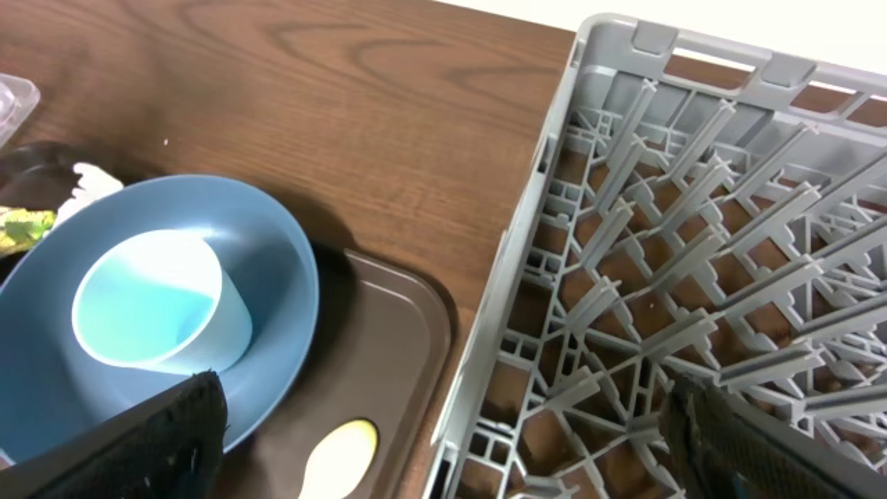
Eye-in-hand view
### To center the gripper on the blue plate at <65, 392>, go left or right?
Left

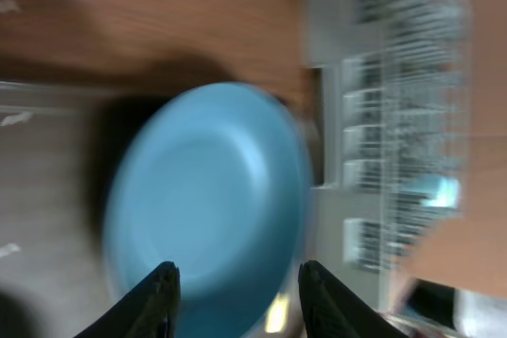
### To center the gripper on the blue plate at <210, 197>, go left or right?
Left

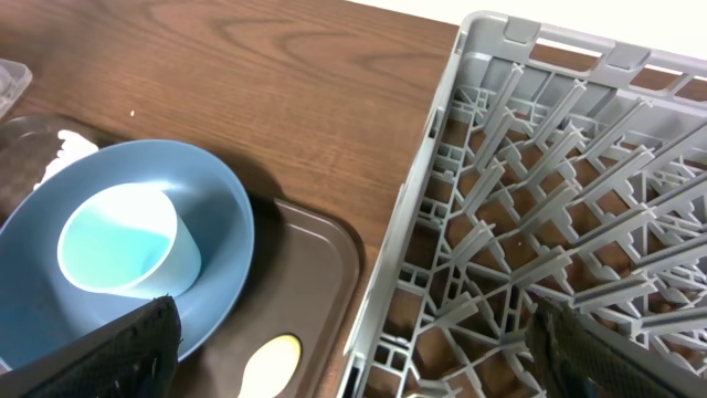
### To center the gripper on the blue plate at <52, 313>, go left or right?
Left

